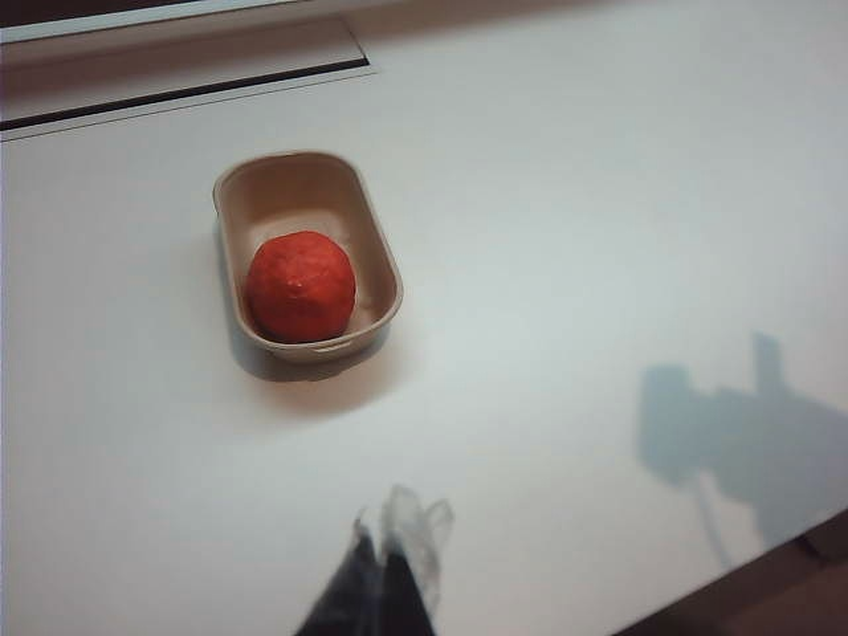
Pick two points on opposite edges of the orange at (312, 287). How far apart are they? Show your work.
True size: about 7.4 cm
Edge pixels: (244, 287), (355, 287)
Size in pixels = 355 - 244 = 111 px
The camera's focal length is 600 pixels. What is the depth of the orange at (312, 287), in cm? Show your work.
Depth = focal length * true size / size in pixels = 600 * 7.4 / 111 = 40.0 cm
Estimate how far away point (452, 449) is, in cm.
40.4
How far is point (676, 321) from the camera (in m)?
0.481
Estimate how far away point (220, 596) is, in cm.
34.3
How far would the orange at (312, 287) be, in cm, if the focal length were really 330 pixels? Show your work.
Depth = focal length * true size / size in pixels = 330 * 7.4 / 111 = 22.0 cm
